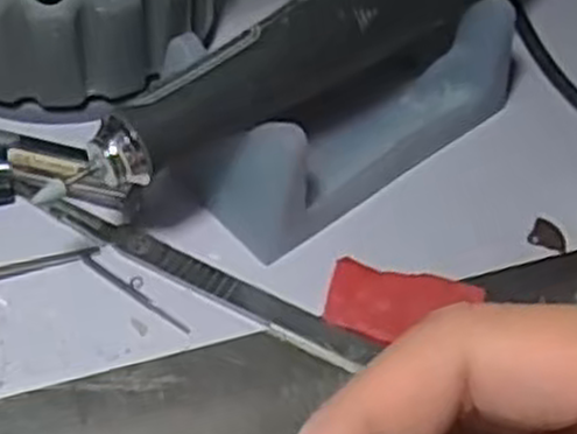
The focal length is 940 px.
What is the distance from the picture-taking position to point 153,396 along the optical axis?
0.798 feet

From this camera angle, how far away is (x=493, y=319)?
160 mm

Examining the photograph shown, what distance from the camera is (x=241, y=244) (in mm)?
275

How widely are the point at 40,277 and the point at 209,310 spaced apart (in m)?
0.049

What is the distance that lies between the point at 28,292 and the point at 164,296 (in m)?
0.038

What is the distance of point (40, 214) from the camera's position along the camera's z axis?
0.893 ft

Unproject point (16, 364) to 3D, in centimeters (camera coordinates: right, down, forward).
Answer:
(-7.2, 3.9, 24.4)

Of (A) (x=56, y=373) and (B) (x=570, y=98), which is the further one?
(B) (x=570, y=98)

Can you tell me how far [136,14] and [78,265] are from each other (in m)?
0.075

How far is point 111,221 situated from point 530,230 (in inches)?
5.03

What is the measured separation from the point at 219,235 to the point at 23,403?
0.075m

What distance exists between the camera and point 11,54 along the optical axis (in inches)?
10.73

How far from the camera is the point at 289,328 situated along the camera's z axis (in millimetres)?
259

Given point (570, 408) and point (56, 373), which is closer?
point (570, 408)

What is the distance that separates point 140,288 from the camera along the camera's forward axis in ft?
0.859

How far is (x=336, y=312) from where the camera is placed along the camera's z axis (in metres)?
0.262

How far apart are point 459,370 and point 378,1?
0.446 feet

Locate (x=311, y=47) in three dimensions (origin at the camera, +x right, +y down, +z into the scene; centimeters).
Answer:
(0.6, -4.6, 25.6)

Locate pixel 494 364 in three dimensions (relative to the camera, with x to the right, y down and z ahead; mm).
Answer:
(34, 25, 157)

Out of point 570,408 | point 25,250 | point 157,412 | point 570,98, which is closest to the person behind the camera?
point 570,408

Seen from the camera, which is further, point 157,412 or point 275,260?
point 275,260

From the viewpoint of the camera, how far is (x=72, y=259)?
26.5 cm

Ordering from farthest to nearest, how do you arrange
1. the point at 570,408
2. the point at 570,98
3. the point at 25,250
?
the point at 570,98 → the point at 25,250 → the point at 570,408
